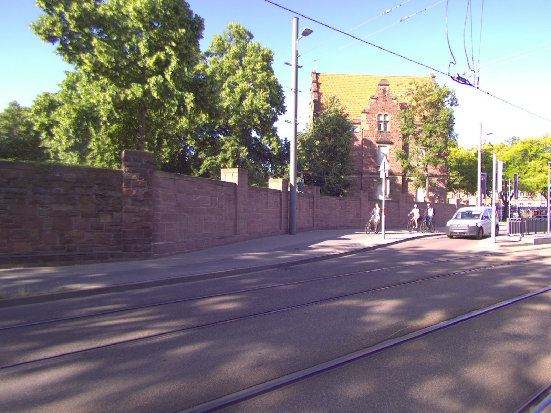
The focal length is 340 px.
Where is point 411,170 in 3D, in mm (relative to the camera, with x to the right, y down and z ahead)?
(15994, -4064, 38852)

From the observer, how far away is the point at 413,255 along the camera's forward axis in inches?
431

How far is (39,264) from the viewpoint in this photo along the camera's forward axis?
814 cm

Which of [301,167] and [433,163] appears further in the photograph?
[433,163]

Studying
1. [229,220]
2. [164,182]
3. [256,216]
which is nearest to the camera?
[164,182]

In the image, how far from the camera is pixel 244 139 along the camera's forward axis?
3338 cm

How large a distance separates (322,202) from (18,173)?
16.4m

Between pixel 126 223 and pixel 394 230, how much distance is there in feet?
52.4

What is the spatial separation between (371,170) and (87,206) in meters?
38.2

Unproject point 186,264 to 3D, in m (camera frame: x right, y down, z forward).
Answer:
(-2.11, 1.34, 8.21)

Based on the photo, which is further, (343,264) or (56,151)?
(56,151)

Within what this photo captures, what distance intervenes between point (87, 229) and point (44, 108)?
40.1 ft

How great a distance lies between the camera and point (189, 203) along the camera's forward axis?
10703 mm

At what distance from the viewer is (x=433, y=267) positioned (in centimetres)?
872

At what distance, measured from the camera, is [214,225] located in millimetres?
11999

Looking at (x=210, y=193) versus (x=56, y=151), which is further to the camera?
(x=56, y=151)

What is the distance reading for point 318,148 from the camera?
91.3 ft

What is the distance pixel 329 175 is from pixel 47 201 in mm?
18931

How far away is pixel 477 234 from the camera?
1834 centimetres

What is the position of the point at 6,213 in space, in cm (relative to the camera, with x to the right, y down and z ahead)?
(-596, 15, 790)

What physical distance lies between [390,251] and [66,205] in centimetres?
980

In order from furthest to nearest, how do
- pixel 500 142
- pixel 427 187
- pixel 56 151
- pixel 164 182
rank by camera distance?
1. pixel 500 142
2. pixel 427 187
3. pixel 56 151
4. pixel 164 182

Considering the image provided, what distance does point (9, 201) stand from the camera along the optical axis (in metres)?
7.94
